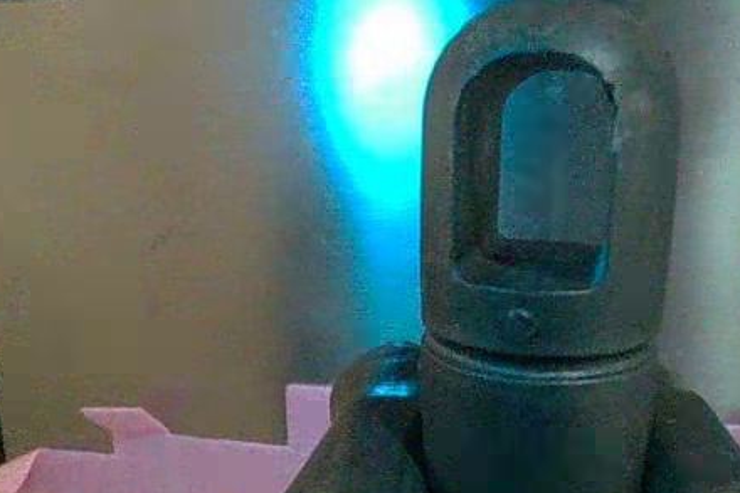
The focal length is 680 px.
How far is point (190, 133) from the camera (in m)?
0.333
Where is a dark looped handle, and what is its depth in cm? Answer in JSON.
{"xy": [500, 295], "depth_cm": 6.1}
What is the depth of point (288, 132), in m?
0.323
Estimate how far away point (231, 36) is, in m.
0.319
